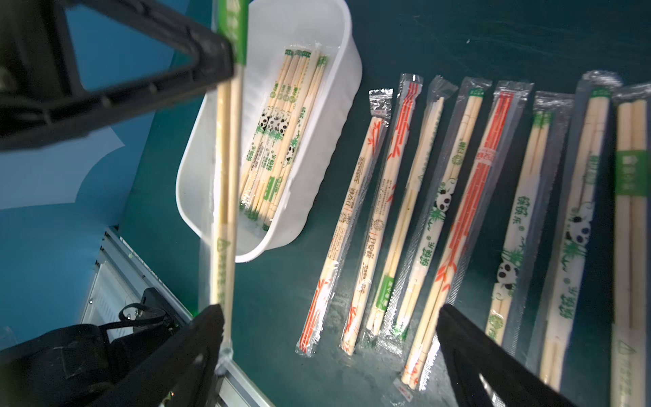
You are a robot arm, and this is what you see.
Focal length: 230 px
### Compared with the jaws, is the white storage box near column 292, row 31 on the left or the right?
left

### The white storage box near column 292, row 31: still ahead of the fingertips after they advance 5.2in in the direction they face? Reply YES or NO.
YES

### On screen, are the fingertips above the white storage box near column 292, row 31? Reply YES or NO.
NO

